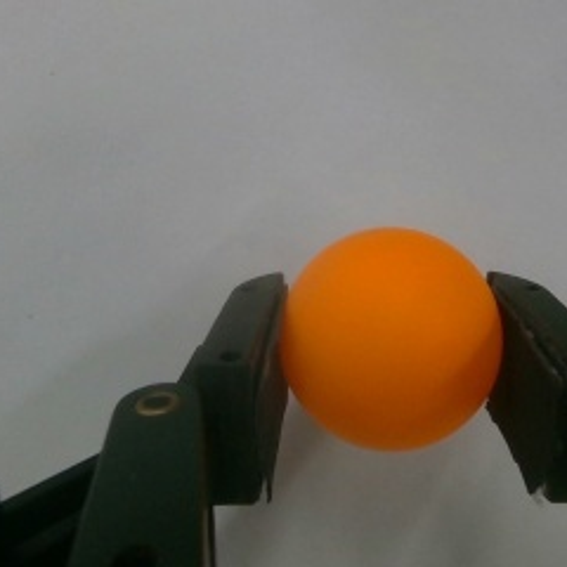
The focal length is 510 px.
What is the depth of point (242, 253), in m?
0.150
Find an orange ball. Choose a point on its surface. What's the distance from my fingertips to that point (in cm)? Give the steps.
Where the fingertips would meet: at (379, 317), depth ≈ 11.4 cm
Orange ball: at (393, 324), depth ≈ 6.8 cm
Forward = object depth − fingertip depth = 6.8 − 11.4 = -4.6 cm
Right of the fingertips ≈ -0.2 cm
Down from the fingertips ≈ -0.2 cm
Total distance = √(forward² + right² + down²) = √((-4.6)² + (-0.2)² + (-0.2)²) = 4.6 cm
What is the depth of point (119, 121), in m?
0.163
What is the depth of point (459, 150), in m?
0.186
